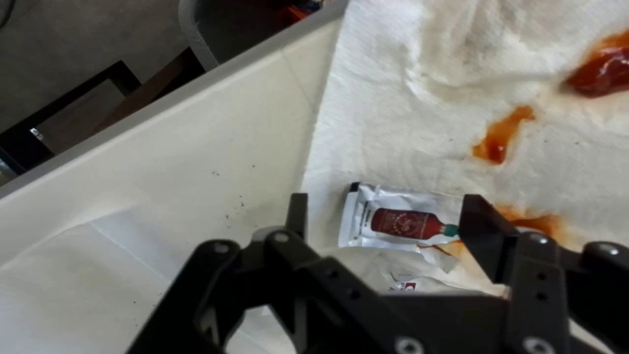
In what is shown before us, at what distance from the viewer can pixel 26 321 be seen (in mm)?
256

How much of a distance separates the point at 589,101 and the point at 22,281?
33.5cm

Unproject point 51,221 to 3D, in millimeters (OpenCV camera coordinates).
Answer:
(-153, 25, 207)

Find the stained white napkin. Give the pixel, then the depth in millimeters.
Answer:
(379, 123), 164 millimeters

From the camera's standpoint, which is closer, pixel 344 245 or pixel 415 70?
pixel 415 70

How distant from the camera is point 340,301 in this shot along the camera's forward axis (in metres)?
0.084

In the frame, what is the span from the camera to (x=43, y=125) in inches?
13.54

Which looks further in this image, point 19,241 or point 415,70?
point 19,241

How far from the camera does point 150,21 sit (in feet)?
3.122

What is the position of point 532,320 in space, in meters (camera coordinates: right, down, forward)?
(0.045, 0.030, 0.075)

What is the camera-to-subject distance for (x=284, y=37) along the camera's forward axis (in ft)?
0.516

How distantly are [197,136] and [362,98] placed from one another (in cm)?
8.1

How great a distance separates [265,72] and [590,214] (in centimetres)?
17.8

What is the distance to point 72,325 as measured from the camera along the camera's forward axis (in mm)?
260

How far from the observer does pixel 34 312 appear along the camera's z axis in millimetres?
252

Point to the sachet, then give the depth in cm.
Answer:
(408,221), 19.3 cm

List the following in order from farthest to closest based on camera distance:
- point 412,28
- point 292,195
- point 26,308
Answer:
point 26,308, point 292,195, point 412,28

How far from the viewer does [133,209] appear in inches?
7.89

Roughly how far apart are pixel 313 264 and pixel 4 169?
336 mm
